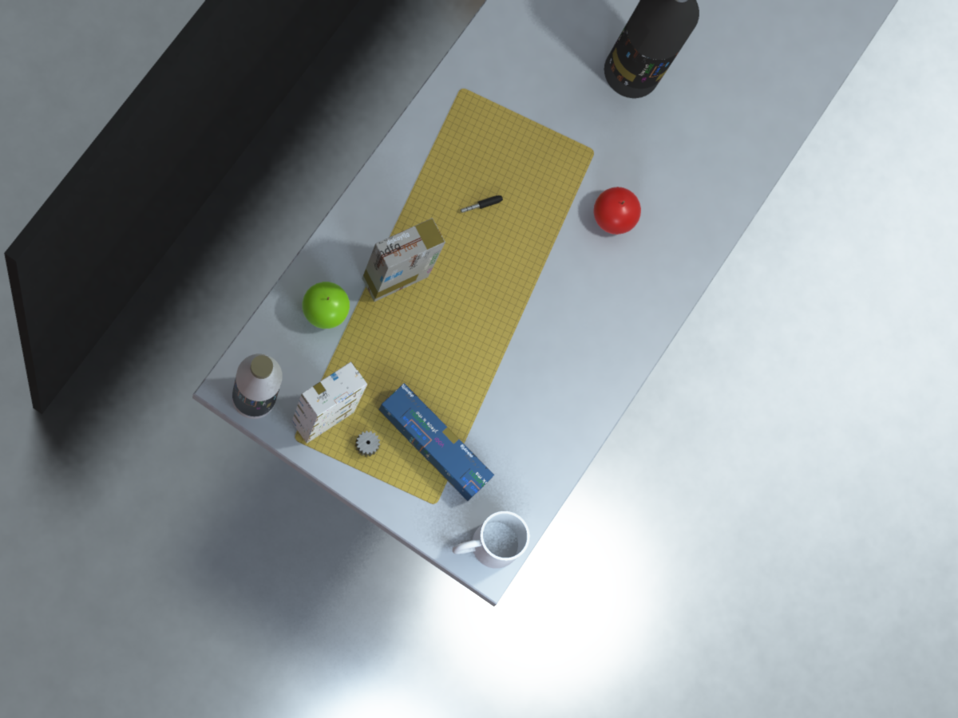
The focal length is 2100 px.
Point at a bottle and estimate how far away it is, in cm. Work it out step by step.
Position in the image: (256, 386)
Opposite edges: (234, 380), (278, 391)
Apparent size = √((278 − 234)² + (391 − 380)²) = 45 px
Real size ≈ 6.1 cm
Depth = focal length × real size ÷ apparent size = 2100 × 6.1 ÷ 45 = 284.7 cm
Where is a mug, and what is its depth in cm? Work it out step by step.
Position in the image: (497, 540)
Opposite edges: (477, 559), (523, 520)
Apparent size = √((523 − 477)² + (559 − 520)²) = 60 px
Real size ≈ 8.4 cm
Depth = focal length × real size ÷ apparent size = 2100 × 8.4 ÷ 60 = 294.0 cm
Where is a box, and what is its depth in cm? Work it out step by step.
Position in the image: (436, 442)
Opposite edges: (390, 396), (480, 488)
Apparent size = √((480 − 390)² + (488 − 396)²) = 129 px
Real size ≈ 18.3 cm
Depth = focal length × real size ÷ apparent size = 2100 × 18.3 ÷ 129 = 297.9 cm
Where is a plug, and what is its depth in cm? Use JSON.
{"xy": [484, 203], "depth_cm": 312.0}
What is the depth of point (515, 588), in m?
3.873
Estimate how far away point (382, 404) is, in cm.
299.1
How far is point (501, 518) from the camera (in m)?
2.980
